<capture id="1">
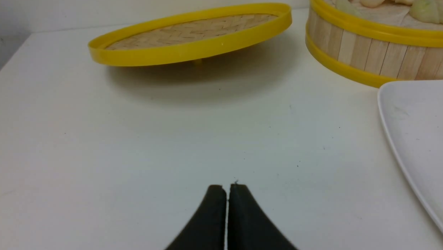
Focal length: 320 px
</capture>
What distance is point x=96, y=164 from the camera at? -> 31.0 centimetres
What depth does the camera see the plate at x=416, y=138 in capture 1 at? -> 30.4 centimetres
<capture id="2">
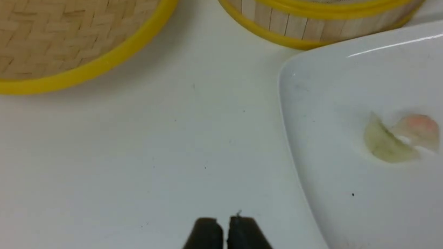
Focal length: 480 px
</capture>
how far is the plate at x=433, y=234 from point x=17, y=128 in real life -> 40.4 centimetres
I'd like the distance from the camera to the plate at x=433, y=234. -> 43.4 centimetres
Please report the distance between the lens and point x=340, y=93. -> 48.8 centimetres
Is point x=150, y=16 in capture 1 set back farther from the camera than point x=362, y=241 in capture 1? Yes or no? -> yes
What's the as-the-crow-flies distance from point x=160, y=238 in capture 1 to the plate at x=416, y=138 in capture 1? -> 24.7 centimetres
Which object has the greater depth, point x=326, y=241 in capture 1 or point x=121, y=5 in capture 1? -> point x=121, y=5 in capture 1
